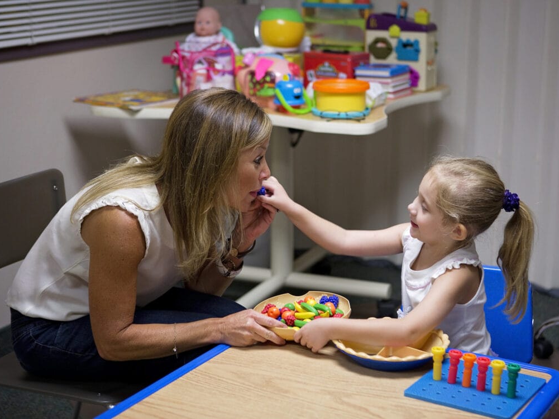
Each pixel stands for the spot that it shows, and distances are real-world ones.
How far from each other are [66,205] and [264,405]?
719 mm

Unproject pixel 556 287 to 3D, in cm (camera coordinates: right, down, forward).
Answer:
(121, 34, 304)

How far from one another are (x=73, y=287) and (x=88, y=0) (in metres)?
1.64

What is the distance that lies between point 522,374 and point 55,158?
83.1 inches

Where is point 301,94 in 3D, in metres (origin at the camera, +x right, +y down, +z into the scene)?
(0.08, -0.41, 2.47)

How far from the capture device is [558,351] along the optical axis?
91.1 inches

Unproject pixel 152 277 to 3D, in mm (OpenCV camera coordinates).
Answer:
(-281, 150, 1532)

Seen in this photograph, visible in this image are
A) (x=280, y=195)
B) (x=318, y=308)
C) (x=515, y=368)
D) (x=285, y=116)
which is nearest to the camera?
(x=515, y=368)

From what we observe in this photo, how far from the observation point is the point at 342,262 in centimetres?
342

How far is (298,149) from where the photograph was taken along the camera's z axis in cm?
345

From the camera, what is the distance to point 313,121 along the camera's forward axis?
2330 millimetres

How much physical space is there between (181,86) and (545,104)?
4.90 feet

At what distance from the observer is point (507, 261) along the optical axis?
137 centimetres

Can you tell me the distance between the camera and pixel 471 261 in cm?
136

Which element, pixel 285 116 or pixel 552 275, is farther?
pixel 552 275

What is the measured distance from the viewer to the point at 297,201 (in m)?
3.54

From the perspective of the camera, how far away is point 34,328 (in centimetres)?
150

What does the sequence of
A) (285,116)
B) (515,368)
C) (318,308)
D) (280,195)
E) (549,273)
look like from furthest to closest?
(549,273)
(285,116)
(280,195)
(318,308)
(515,368)

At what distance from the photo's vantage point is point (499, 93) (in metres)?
2.96

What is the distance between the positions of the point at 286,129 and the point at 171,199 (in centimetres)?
137

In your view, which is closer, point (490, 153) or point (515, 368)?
point (515, 368)

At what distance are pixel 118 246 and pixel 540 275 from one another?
2.25m

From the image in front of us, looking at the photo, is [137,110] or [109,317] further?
[137,110]
